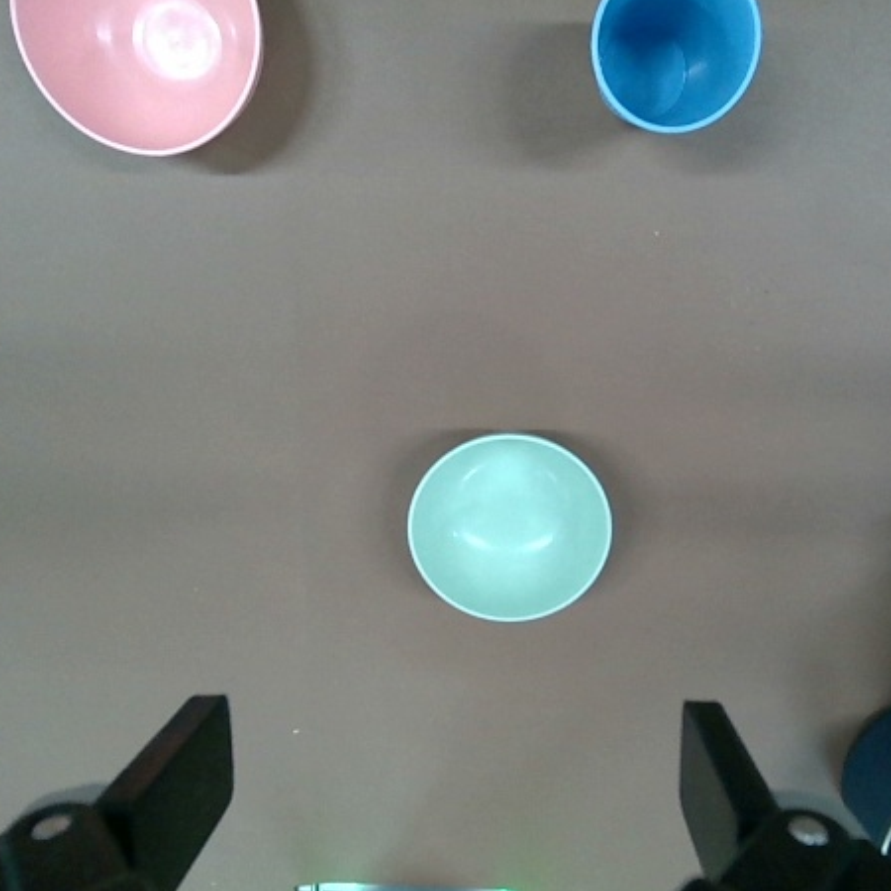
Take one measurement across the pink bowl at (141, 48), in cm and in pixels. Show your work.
True size ≈ 13.1 cm
Edge pixels: (24, 58), (260, 58)
Size in pixels = 260 - 24 = 236 px
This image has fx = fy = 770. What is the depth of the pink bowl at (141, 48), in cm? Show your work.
Depth = focal length × true size / size in pixels = 770 × 13.1 / 236 = 42.7 cm
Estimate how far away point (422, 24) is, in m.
0.47
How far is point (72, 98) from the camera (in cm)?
44.6
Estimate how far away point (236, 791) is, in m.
0.64
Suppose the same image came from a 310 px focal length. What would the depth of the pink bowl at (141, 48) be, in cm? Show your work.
Depth = focal length × true size / size in pixels = 310 × 13.1 / 236 = 17.2 cm
